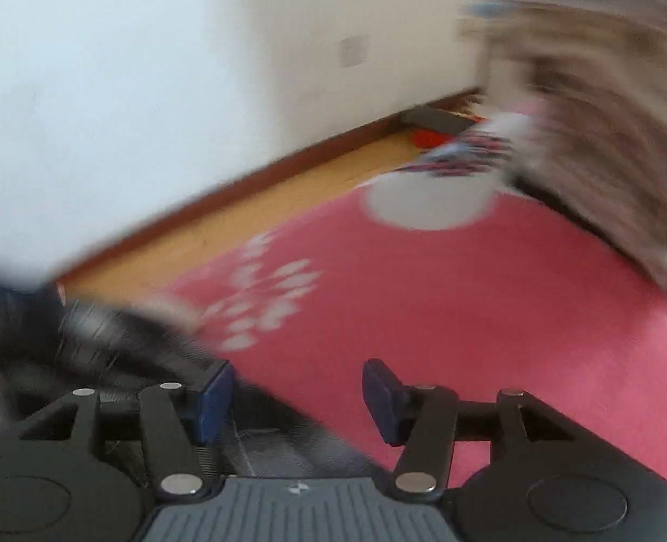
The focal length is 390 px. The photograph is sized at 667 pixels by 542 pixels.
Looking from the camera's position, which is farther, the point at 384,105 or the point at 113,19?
the point at 384,105

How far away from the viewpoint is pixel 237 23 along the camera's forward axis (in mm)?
764

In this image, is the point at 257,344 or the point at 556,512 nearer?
the point at 556,512

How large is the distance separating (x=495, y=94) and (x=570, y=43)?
4.524 feet

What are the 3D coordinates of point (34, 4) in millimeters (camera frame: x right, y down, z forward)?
(-548, -508, 462)

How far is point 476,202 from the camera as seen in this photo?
300mm

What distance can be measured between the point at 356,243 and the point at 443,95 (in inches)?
48.55

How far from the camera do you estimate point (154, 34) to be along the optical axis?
67.1 cm

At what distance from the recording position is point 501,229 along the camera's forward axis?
0.277 m

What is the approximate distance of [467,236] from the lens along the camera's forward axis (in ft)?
0.903

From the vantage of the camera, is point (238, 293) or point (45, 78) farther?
point (45, 78)

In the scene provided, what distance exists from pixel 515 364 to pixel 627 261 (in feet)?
0.474

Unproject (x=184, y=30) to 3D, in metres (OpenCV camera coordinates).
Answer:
(-0.310, -0.521, 0.707)

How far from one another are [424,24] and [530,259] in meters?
1.111

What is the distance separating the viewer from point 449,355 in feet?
0.704

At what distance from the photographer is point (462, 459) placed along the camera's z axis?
0.565 feet

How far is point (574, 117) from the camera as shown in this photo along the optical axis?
0.246 meters

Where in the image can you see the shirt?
[99, 350]
